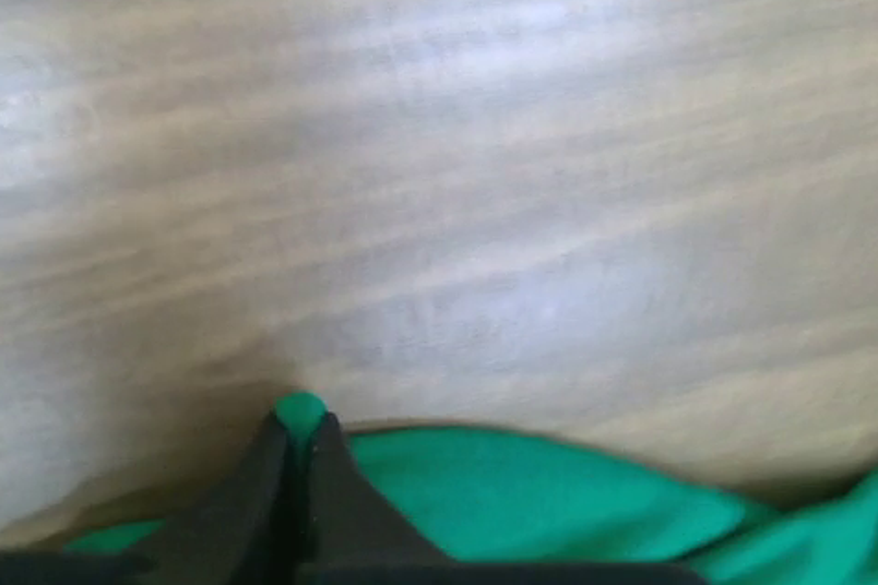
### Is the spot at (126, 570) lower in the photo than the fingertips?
Yes.

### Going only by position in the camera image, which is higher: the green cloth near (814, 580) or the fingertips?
The fingertips.

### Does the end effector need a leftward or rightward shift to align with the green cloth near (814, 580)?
Right.

